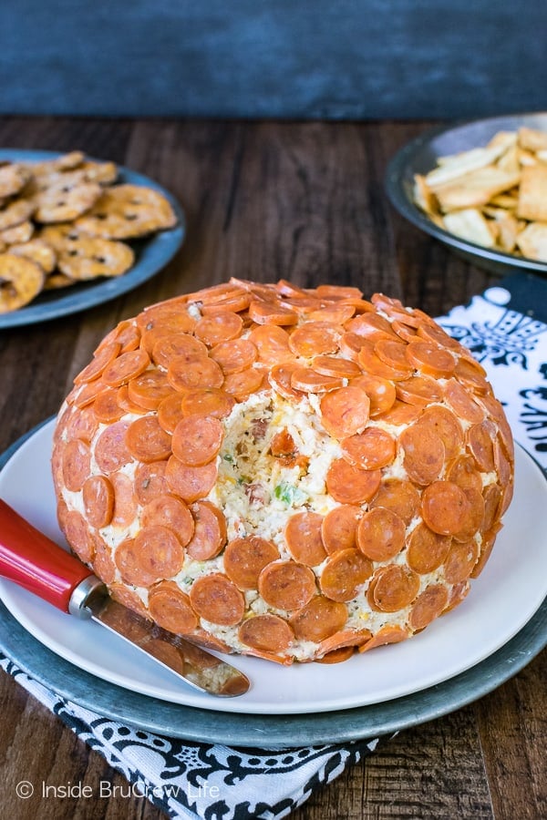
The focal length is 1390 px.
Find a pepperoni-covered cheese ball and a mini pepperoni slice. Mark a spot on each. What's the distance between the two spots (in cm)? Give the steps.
Pepperoni-covered cheese ball: at (283, 469), depth ≈ 48.3 cm
Mini pepperoni slice: at (149, 557), depth ≈ 47.6 cm
Gap in the image plane ≈ 5.5 cm
Depth gap = 48.3 - 47.6 = 0.7 cm
Total distance = √(gap in the image plane² + depth gap²) = √(5.5² + 0.7²) = 5.5 cm
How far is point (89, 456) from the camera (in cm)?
49.9
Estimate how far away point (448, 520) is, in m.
0.482
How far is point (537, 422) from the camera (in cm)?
64.1
